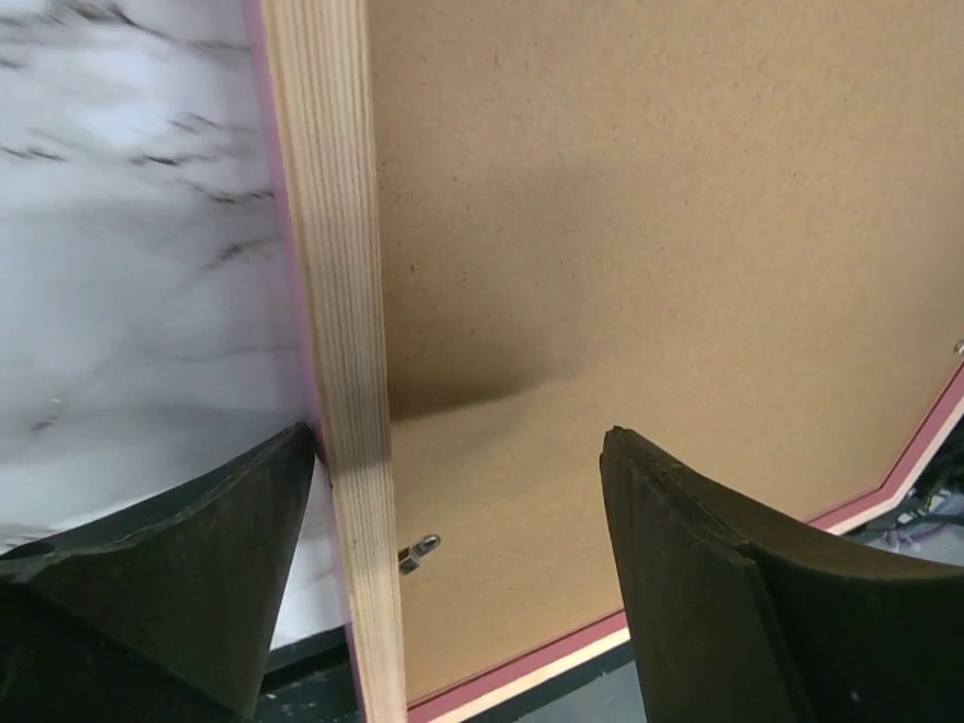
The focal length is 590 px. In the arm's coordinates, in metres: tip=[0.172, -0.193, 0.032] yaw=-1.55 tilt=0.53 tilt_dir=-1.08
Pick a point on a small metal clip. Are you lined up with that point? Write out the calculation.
Small metal clip: pixel (410, 558)
Where the gripper would land: (436, 408)
Gap right in the picture ≈ -0.012 m
Gap up in the picture ≈ -0.061 m
Picture right, in the arm's axes = (cos(yaw), sin(yaw)) = (cos(-1.55), sin(-1.55)) = (0.021, -1.000)
Picture up, in the arm's axes = (-sin(yaw), cos(yaw)) = (1.000, 0.021)
Move = gap right * picture right + gap up * picture up = -0.012 * (0.021, -1.000) + (-0.061) * (1.000, 0.021) = (-0.061, 0.011) m
Target = tip + move = (0.172, -0.193) + (-0.061, 0.011) = (0.111, -0.182) m
Length of the move = sqrt((-0.061)^2 + 0.011^2) = 0.062 m
Lined up (within 0.02 m)? 0.062 >= 0.02, so no
